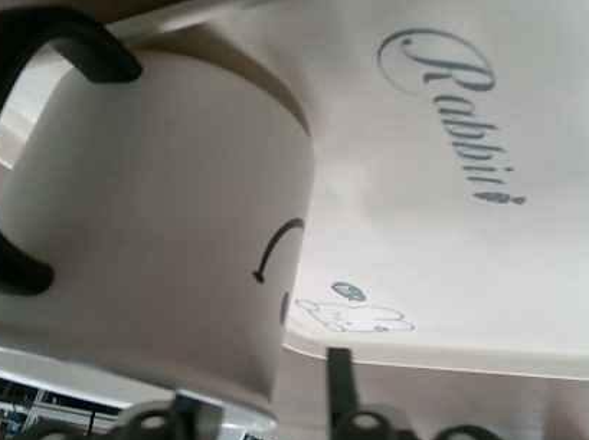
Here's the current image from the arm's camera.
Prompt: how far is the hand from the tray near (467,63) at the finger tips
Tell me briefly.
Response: The tray near (467,63) is located 10.9 centimeters from the end effector's fingertips.

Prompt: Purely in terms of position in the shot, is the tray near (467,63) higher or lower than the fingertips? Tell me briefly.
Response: The tray near (467,63) is higher in the shot.

